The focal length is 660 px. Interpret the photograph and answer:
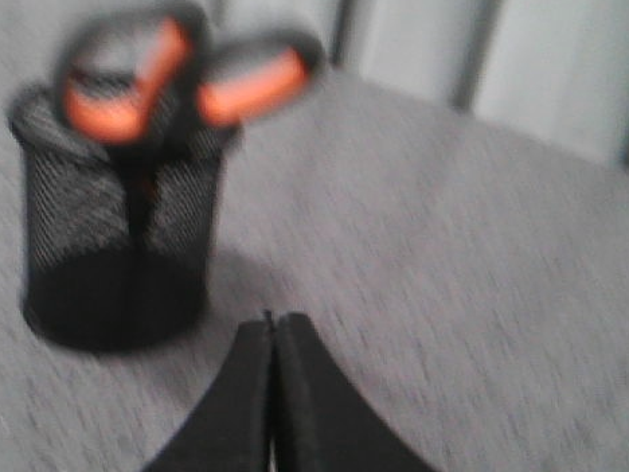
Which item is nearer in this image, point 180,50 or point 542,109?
point 180,50

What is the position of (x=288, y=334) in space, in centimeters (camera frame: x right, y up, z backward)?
(-0.4, -1.5, -10.5)

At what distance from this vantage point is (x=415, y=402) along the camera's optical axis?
28.5cm

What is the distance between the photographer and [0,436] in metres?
0.23

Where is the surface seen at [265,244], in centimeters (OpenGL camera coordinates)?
(-2.7, -0.4, -36.6)

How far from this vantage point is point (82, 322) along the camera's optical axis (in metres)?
0.27

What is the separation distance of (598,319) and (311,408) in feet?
1.04

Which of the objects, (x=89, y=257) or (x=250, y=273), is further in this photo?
(x=250, y=273)

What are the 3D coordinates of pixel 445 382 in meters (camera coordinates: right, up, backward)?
(0.057, -0.064, -0.299)

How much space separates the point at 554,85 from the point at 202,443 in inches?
21.66

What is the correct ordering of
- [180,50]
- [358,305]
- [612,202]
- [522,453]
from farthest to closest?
[612,202] → [358,305] → [522,453] → [180,50]

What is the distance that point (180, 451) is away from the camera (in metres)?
0.07

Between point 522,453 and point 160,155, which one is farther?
point 522,453

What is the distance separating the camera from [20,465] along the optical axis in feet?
0.73

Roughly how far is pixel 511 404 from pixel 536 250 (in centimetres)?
14.4

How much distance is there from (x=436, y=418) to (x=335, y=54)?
0.48 m

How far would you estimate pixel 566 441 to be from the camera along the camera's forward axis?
0.28 metres

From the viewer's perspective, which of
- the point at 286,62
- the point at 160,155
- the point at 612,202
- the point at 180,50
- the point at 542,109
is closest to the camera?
the point at 180,50

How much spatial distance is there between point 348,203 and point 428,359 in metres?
0.14

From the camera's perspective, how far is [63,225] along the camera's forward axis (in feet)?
0.79

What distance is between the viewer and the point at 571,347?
337 millimetres

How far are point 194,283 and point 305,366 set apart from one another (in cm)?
20.2

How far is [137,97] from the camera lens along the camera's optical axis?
0.20 meters
